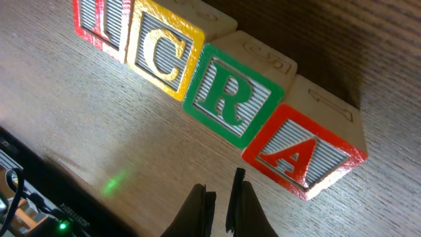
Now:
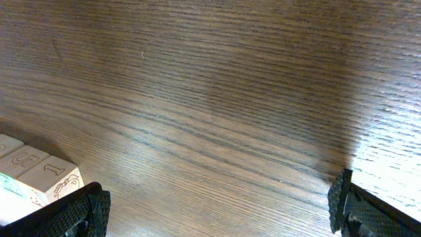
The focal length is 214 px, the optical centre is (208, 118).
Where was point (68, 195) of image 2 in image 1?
on the gripper
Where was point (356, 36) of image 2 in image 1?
out of view
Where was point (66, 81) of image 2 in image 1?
out of view
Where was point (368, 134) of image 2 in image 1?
out of view
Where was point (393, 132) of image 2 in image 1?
out of view
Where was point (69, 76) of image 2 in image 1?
out of view
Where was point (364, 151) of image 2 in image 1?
out of view
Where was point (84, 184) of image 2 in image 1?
hidden
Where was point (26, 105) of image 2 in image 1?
out of view
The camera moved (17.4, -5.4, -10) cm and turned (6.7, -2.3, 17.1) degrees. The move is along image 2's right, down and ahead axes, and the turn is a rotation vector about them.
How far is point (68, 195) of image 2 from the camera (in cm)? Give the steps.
In image 1: it moves with the camera, so can't triangulate
Depth: about 7.3 cm
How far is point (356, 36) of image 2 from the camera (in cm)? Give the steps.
In image 1: out of view, so can't triangulate
Depth: about 7.1 cm
